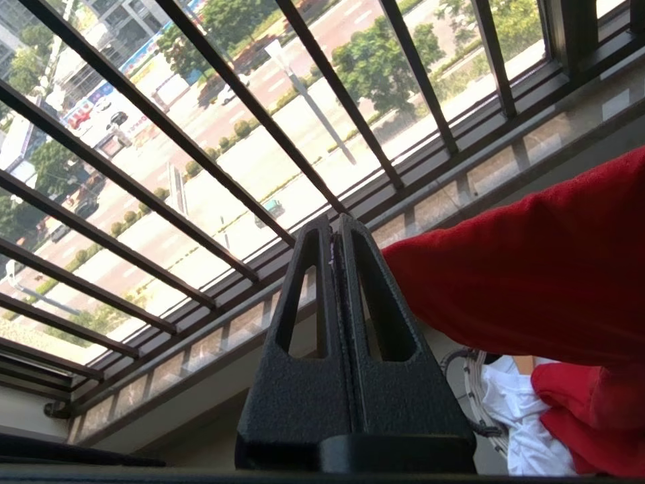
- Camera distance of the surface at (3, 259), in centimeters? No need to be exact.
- about 80 cm
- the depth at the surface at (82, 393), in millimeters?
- about 1109 mm
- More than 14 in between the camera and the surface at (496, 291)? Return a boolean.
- false
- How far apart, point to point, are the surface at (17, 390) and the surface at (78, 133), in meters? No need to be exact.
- about 0.78 m
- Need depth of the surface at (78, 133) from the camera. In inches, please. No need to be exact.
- about 26 in
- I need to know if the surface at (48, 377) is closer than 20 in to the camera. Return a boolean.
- false
